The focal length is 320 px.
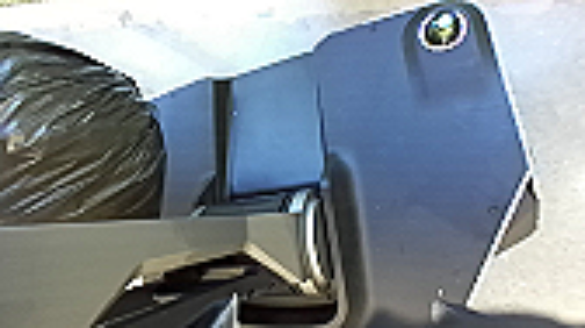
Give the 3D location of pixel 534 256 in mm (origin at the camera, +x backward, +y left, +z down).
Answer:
(-550, -424, 162)

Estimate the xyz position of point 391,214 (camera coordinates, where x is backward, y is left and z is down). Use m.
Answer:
(-0.378, -0.120, 0.061)

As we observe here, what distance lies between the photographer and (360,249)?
1.254ft

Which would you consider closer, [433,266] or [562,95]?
[433,266]

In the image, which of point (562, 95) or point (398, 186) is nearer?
point (398, 186)

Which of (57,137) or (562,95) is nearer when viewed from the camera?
(57,137)

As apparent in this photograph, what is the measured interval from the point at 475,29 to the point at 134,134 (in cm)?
39.8

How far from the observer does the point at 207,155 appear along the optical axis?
1.719 feet

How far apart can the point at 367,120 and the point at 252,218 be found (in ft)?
0.686

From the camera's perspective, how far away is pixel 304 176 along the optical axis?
1.466 feet

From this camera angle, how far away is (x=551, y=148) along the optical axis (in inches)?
21.91

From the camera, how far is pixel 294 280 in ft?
1.072

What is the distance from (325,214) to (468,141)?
187 millimetres

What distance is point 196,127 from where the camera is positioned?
54.0 cm

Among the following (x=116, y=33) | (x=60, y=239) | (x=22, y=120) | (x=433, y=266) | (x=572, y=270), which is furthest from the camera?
(x=116, y=33)

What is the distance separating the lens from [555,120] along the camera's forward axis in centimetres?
55.9

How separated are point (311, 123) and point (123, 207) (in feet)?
0.892

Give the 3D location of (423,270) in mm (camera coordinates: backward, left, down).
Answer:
(-357, -149, 121)

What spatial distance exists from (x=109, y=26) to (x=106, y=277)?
112.0cm

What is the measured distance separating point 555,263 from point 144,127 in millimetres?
671

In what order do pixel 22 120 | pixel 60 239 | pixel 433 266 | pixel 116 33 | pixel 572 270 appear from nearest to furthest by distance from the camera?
pixel 60 239 → pixel 22 120 → pixel 433 266 → pixel 572 270 → pixel 116 33

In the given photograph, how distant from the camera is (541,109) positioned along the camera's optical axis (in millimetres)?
568

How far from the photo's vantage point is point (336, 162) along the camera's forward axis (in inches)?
16.28
